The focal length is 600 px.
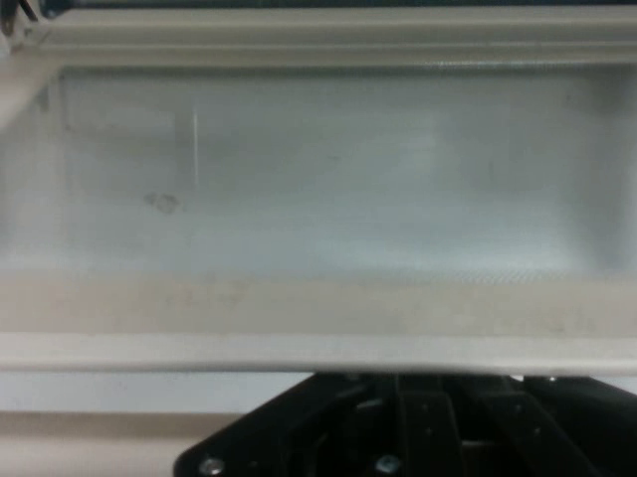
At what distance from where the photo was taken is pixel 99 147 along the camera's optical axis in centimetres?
35.7

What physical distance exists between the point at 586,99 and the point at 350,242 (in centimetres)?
16.2

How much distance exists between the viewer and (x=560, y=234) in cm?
32.9

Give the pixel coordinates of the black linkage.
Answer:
(429, 416)

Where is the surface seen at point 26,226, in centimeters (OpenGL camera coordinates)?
(-16.6, 0.7, -34.6)

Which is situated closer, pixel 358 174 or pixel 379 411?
pixel 379 411

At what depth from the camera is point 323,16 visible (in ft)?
1.113

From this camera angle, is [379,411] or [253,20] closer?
[379,411]

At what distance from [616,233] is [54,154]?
321 mm

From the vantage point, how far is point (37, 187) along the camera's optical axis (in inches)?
13.86

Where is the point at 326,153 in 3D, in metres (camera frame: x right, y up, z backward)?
(0.005, 0.049, -0.349)

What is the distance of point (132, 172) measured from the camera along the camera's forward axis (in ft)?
1.150

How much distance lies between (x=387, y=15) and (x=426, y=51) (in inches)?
1.35

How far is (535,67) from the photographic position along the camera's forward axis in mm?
360

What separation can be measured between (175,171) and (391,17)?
0.150 m

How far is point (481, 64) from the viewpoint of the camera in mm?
360

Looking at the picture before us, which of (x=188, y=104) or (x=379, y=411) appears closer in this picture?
(x=379, y=411)

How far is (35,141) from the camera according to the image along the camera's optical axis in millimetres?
358
